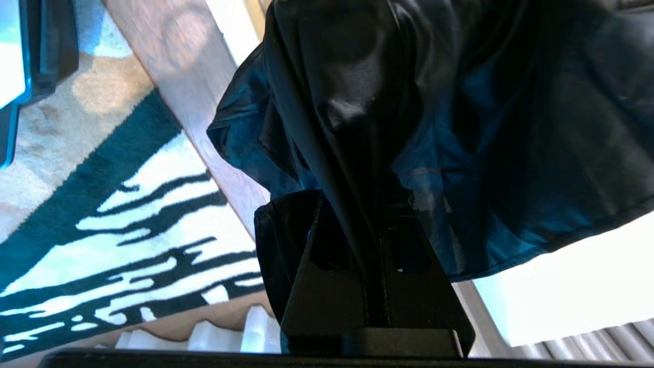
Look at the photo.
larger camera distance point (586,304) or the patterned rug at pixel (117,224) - The patterned rug at pixel (117,224).
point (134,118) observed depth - 635 millimetres.
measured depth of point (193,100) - 628 millimetres.
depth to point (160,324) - 991 millimetres.
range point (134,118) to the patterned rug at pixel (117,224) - 284 millimetres.
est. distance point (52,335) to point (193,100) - 915 millimetres.
